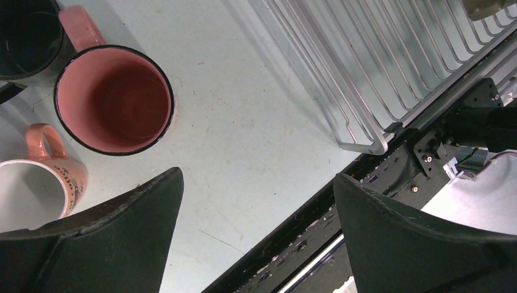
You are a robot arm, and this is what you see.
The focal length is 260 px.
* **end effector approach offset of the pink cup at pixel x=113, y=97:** 16 cm
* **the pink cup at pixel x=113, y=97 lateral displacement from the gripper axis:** left 17 cm
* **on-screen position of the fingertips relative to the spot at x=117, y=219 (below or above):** above
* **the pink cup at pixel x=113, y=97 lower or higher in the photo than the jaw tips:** higher
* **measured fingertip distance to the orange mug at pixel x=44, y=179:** 28 cm
